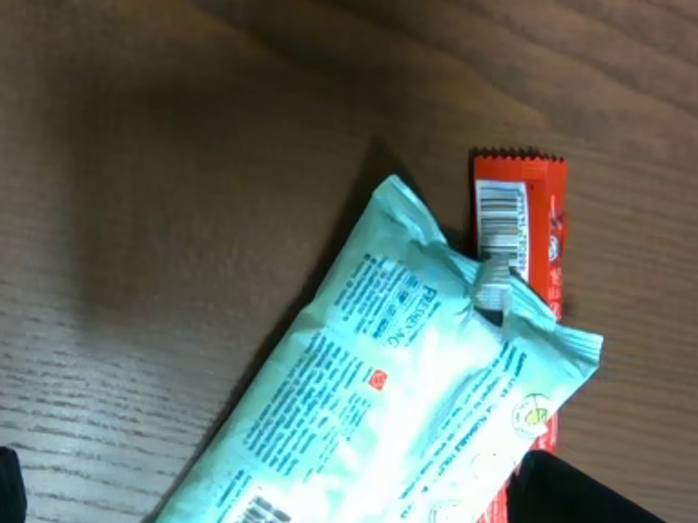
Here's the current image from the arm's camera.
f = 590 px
Prompt: Estimate the straight-line distance from the gripper tips to the crinkled red packet at 520,181. Report lengths in cm. Just the number.
Response: 13.5

Prompt: How far do I need to slide sideways to line up with the teal packet at 350,472, in cm?
Response: right by 2.5

Prompt: Project the fingertip-to-teal packet at 350,472 vector onto the approach axis: how long is it, in cm? Just the number.
Response: 5.3

